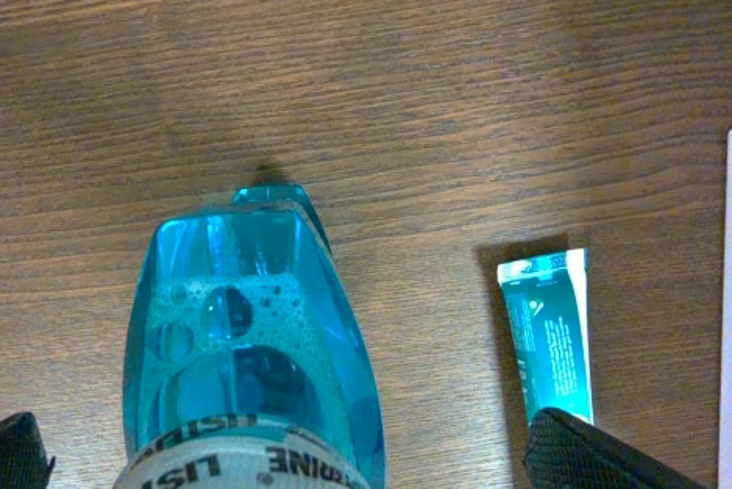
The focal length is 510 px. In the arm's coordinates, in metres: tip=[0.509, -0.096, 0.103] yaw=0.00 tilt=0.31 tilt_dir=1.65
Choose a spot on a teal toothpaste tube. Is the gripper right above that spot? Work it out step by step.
Teal toothpaste tube: pixel (542, 281)
Where the gripper would land: (287, 434)
Error right in the image ≈ 0.094 m
Error up in the image ≈ 0.012 m
Image right, in the arm's axes = (cos(yaw), sin(yaw)) = (cos(0.00), sin(0.00)) = (1.000, 0.000)
Image up, in the arm's axes = (-sin(yaw), cos(yaw)) = (0.000, 1.000)
Move = error right · image right + error up · image up = 0.094 · (1.000, 0.000) + 0.012 · (0.000, 1.000) = (0.094, 0.012) m
Goal = tip + move = (0.509, -0.096) + (0.094, 0.012) = (0.603, -0.084) m
Length of the move = √(0.094² + 0.012²) = 0.095 m
Lined up (within 0.02 m)? 0.095 ≥ 0.02, so no
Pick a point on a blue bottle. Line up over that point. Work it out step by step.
Blue bottle: pixel (247, 349)
Where the gripper would land: (287, 434)
Error right in the image ≈ -0.008 m
Error up in the image ≈ 0.015 m
Image right, in the arm's axes = (cos(yaw), sin(yaw)) = (cos(0.00), sin(0.00)) = (1.000, 0.000)
Image up, in the arm's axes = (-sin(yaw), cos(yaw)) = (0.000, 1.000)
Move = error right · image right + error up · image up = -0.008 · (1.000, 0.000) + 0.015 · (0.000, 1.000) = (-0.008, 0.015) m
Goal = tip + move = (0.509, -0.096) + (-0.008, 0.015) = (0.501, -0.081) m
Length of the move = √((-0.008)² + 0.015²) = 0.017 m
Lined up before moving (within 0.02 m)? 0.017 < 0.02, so yes
